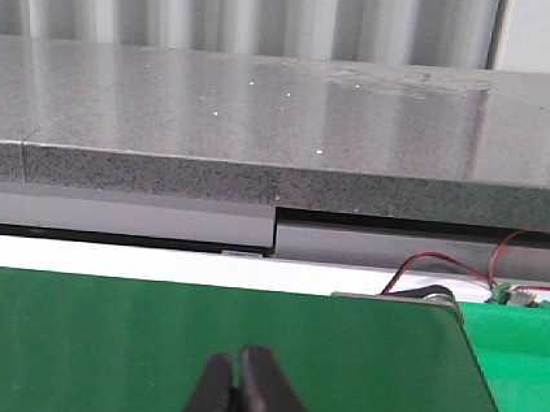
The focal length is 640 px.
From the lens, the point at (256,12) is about 1007 millimeters away.
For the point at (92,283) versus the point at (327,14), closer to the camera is the point at (92,283).
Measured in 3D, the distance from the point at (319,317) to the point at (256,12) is 734 millimeters.
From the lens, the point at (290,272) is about 572 millimeters away.
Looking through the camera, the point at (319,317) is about 373 millimeters away.
